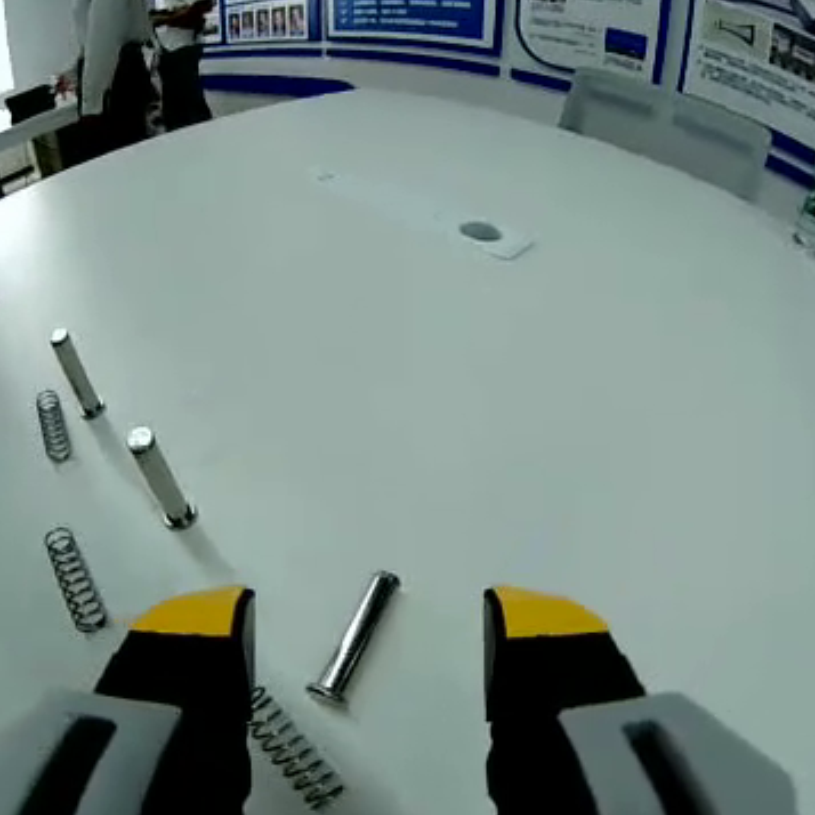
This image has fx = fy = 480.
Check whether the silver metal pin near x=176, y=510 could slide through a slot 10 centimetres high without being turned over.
yes

